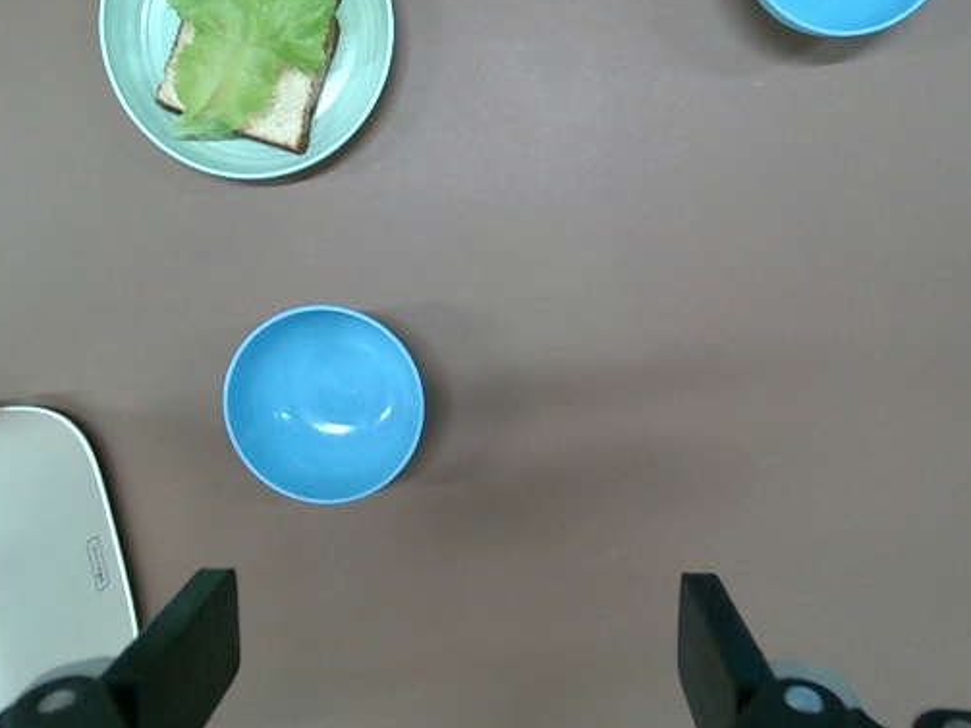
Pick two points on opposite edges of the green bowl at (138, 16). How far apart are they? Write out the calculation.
Physical span: about 20.0 cm
Opposite edges: (99, 27), (394, 27)
Span in pixels = 394 - 99 = 295 px
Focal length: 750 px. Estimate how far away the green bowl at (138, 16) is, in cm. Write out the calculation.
Depth = focal length * physical span / span in pixels = 750 * 20.0 / 295 = 50.8 cm
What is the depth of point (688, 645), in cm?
14.2
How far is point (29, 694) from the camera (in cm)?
10.5
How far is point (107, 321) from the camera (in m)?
0.550
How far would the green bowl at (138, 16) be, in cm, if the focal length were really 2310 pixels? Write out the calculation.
Depth = focal length * physical span / span in pixels = 2310 * 20.0 / 295 = 156.6 cm
